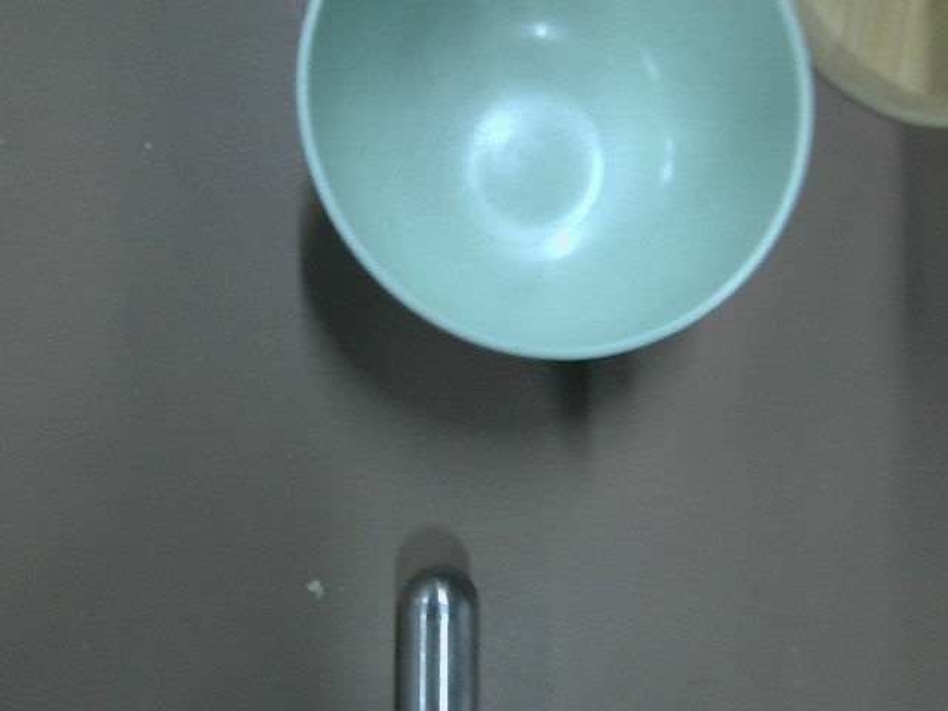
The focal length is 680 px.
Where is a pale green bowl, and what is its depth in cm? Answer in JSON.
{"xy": [560, 177], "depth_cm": 22.4}
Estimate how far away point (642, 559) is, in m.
0.23
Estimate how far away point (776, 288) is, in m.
0.24
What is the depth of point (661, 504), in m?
0.23
